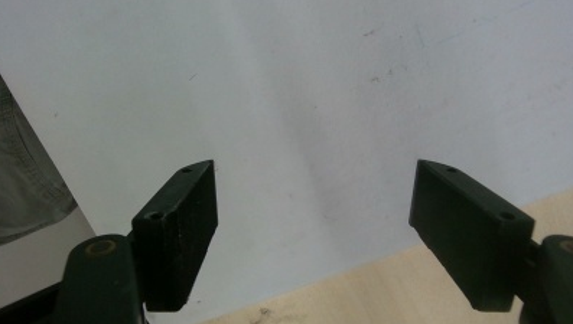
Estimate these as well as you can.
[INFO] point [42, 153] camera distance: 31.7cm.
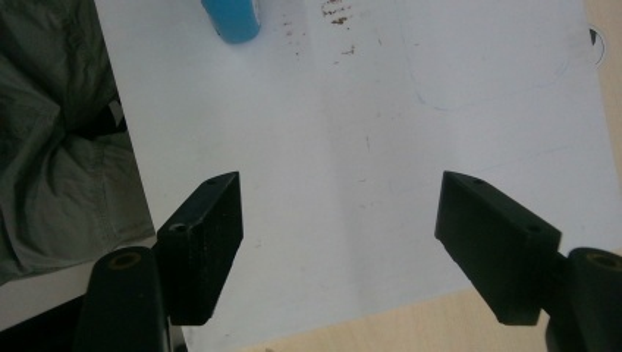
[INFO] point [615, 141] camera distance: 36.4cm.
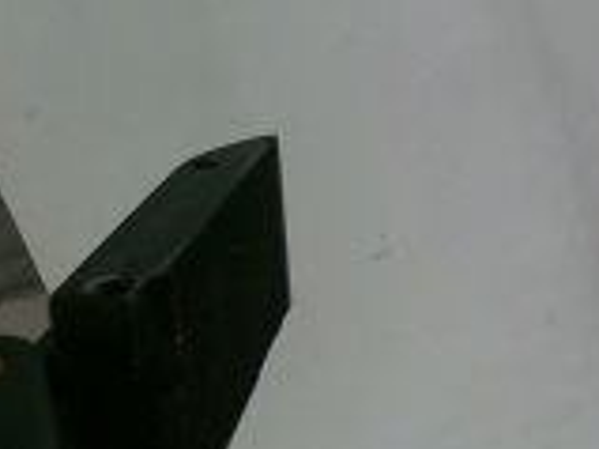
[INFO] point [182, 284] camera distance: 7.9cm.
